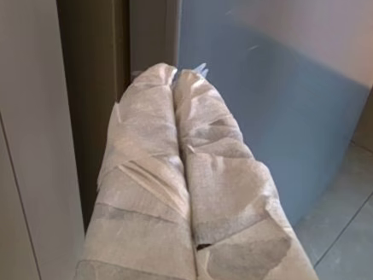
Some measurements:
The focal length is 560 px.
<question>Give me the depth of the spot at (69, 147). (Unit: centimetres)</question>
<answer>51.6 centimetres</answer>
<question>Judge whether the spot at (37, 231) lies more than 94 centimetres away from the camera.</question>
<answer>no</answer>
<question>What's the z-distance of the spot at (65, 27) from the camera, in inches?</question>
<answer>17.5 inches</answer>
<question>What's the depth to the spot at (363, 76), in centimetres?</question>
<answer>96.6 centimetres</answer>
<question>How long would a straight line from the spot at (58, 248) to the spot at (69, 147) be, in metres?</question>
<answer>0.139 metres</answer>
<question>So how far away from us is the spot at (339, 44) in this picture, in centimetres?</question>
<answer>74.3 centimetres</answer>
